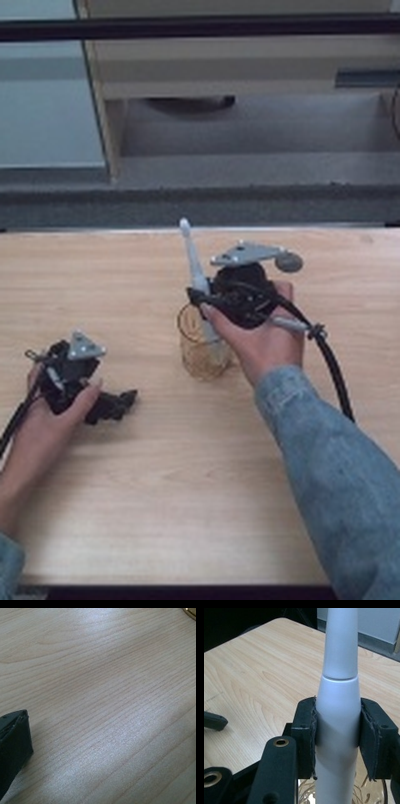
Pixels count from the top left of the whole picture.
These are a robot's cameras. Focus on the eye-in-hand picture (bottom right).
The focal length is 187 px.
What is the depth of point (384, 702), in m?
0.289
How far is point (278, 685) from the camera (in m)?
0.322
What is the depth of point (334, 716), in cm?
8.6
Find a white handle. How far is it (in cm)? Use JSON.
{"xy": [338, 710], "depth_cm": 8.4}
